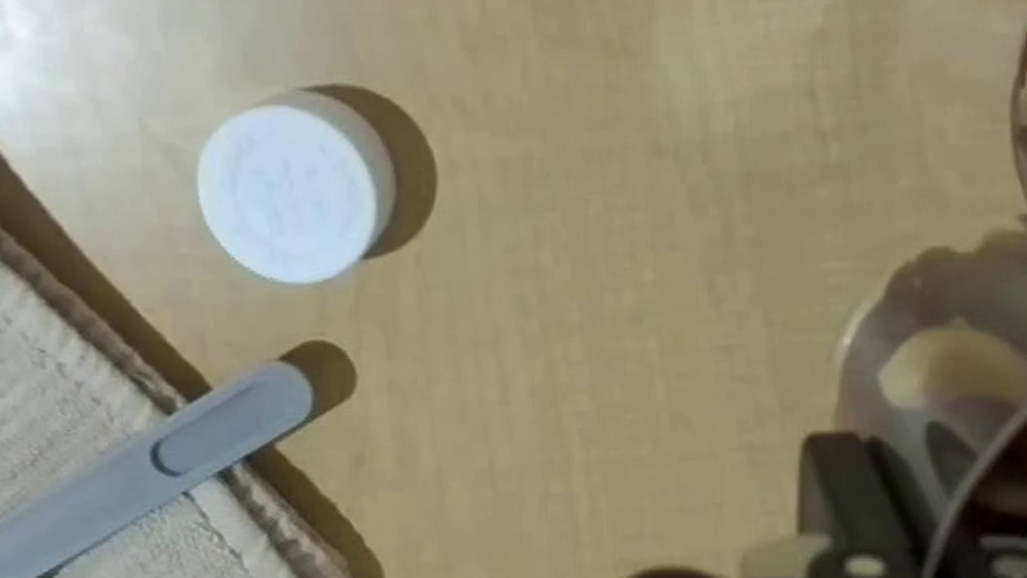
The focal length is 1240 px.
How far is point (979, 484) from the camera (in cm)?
15.5
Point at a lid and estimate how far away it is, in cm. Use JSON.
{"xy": [288, 194], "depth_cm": 29.3}
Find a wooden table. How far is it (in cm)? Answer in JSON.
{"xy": [578, 218], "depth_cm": 31.0}
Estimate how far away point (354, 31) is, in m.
0.29
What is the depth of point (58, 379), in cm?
31.9
